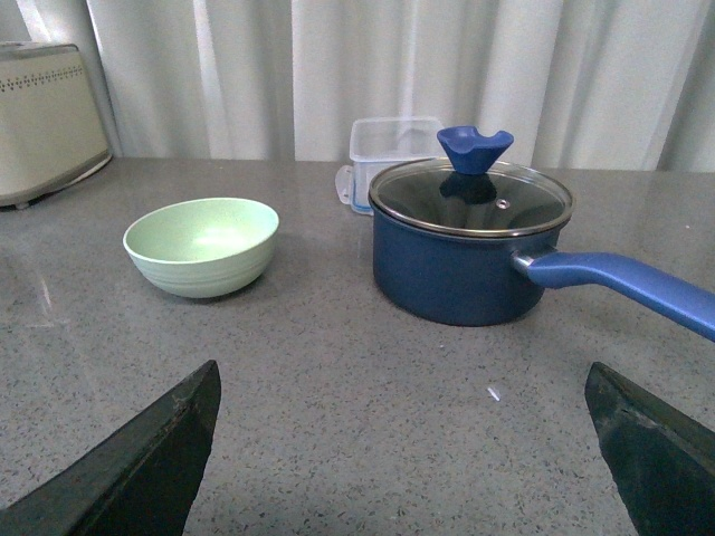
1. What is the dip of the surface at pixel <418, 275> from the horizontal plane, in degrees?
85
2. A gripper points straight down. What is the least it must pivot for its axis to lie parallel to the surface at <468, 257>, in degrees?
5
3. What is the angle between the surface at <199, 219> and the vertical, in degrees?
16
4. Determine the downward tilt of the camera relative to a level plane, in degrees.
30
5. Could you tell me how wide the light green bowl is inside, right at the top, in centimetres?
12.4
